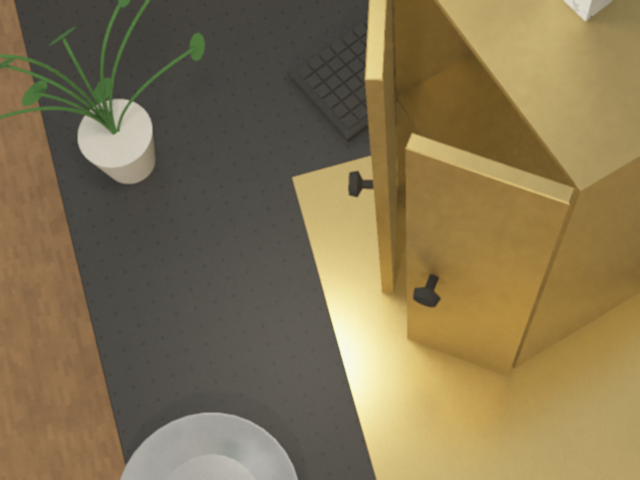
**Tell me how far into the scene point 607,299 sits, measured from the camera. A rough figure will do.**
approx. 127 cm

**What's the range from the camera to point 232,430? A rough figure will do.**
approx. 132 cm

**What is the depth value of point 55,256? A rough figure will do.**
approx. 226 cm

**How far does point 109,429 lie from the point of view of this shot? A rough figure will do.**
approx. 213 cm

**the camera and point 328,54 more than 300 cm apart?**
no

